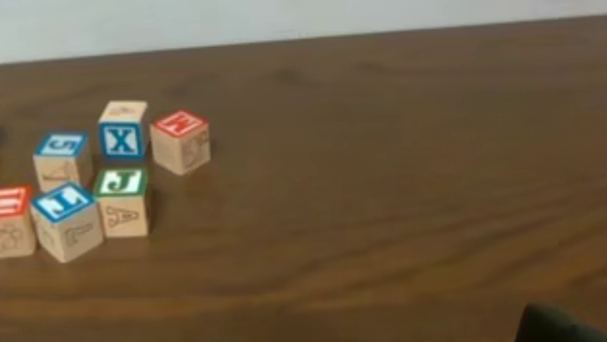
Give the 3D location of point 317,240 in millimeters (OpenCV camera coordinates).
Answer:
(7, 40, 375)

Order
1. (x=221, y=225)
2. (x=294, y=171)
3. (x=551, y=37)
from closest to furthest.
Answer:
(x=221, y=225) → (x=294, y=171) → (x=551, y=37)

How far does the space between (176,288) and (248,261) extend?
0.145 ft

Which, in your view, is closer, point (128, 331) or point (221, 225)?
point (128, 331)

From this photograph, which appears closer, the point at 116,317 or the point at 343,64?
the point at 116,317

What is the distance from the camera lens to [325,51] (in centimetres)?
60.2

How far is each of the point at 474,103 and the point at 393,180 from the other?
132 mm

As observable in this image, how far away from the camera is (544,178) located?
43.6cm

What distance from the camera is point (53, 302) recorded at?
12.72 inches

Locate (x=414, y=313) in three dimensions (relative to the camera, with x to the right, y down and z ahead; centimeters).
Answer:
(5.3, 7.1, 33.2)

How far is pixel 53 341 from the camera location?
30.1 cm

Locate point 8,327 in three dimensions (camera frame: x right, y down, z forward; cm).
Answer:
(-15.2, 8.2, 30.6)

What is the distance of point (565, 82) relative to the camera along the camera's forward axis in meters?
0.550

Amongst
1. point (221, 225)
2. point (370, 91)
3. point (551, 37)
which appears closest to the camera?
point (221, 225)

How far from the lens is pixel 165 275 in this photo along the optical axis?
0.345 m

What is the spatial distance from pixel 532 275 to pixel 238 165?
0.190 metres

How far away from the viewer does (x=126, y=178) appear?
367 millimetres

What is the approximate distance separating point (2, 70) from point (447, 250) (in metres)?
0.435

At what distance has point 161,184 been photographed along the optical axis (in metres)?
0.415

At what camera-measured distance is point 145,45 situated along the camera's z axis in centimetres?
59.7

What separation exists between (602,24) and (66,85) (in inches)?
20.00

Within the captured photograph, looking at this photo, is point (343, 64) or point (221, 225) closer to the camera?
point (221, 225)

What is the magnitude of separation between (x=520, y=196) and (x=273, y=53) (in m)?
0.271
